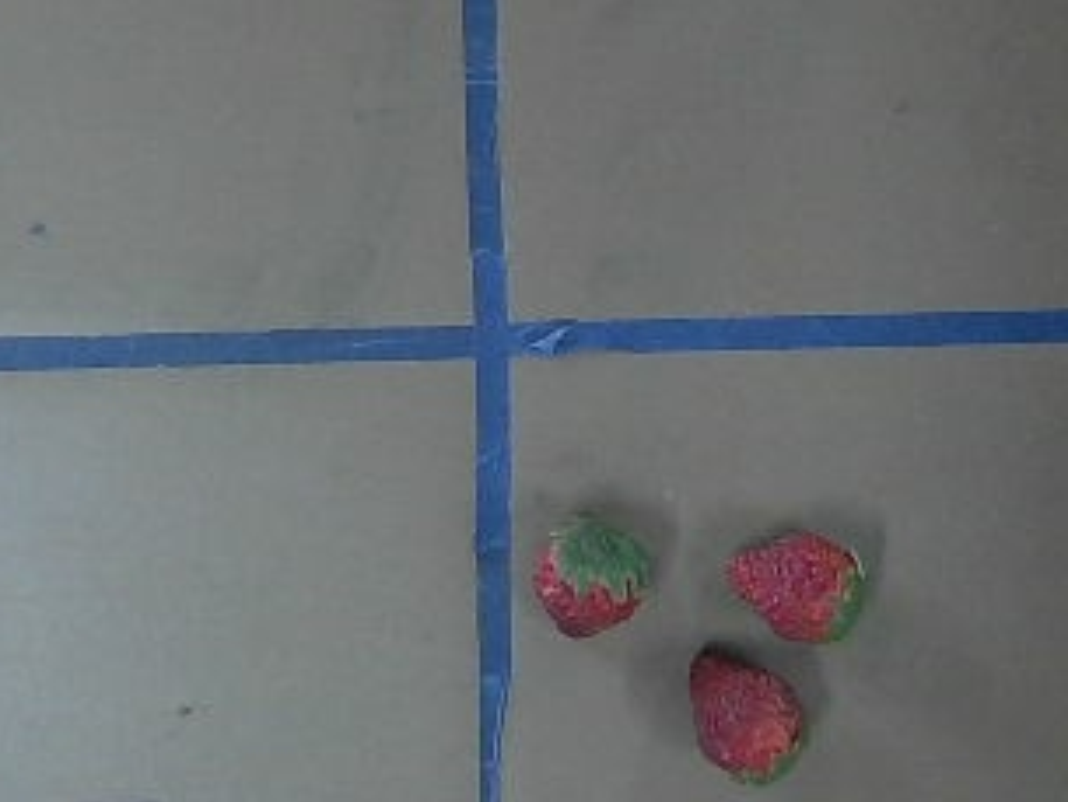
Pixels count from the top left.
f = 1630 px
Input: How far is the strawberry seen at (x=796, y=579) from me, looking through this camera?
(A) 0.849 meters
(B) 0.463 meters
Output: (B) 0.463 meters
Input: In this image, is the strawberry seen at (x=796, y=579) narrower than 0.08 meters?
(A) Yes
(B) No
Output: (A) Yes
